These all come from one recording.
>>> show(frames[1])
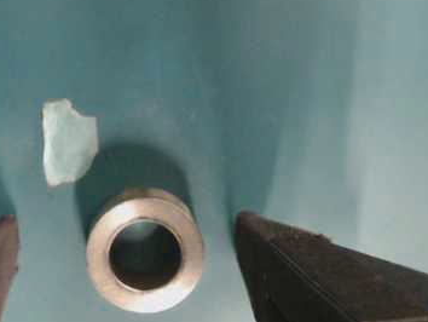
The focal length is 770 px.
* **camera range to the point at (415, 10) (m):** 0.186
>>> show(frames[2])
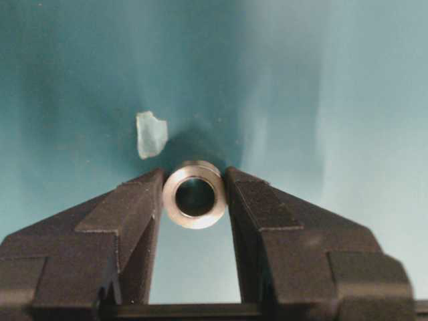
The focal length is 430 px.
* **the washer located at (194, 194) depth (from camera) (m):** 0.179
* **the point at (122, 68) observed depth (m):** 0.176
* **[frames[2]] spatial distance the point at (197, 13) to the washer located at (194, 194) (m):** 0.074
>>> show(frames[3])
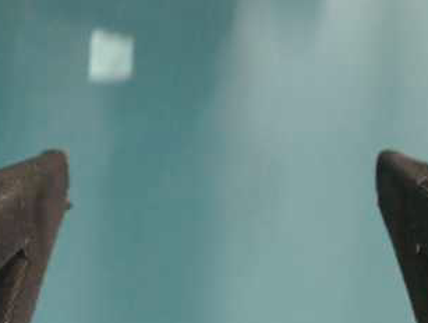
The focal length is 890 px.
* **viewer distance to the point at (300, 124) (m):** 0.285
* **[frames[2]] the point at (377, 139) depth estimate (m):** 0.187
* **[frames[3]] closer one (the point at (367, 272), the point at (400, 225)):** point at (400, 225)
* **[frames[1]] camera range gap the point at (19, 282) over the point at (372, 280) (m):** 0.072
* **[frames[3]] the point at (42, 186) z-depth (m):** 0.149
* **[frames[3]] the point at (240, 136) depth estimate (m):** 0.282
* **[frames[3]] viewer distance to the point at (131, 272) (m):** 0.269
